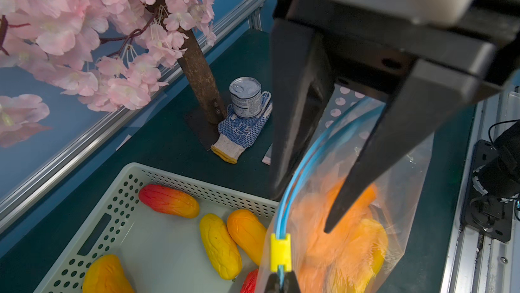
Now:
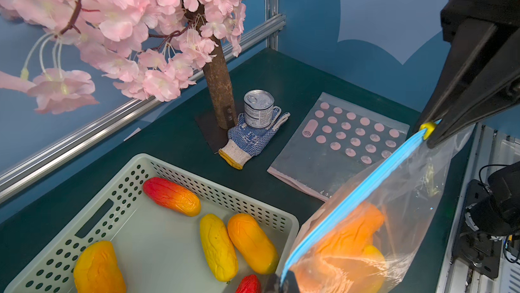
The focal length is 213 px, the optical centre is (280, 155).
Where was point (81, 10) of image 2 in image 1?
[9, 27]
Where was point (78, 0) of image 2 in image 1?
[2, 16]
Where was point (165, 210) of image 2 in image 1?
[164, 216]
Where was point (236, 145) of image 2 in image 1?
[228, 139]
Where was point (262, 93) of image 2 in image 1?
[247, 80]
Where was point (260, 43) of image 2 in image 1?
[242, 24]
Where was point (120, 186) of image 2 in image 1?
[114, 199]
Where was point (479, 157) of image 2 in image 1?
[486, 115]
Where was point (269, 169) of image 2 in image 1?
[264, 160]
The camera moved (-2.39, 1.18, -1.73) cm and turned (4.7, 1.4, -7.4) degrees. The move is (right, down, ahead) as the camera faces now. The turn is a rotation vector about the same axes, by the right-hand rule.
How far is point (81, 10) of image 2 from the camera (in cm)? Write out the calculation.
Match in image 1: (9, 27)
Lens distortion: small, but non-square pixels can throw off triangulation
Depth by eye ~ 17.2 cm
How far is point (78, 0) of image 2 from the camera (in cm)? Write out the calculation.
Match in image 1: (2, 16)
Lens distortion: small, but non-square pixels can throw off triangulation
Depth by eye ~ 16.7 cm
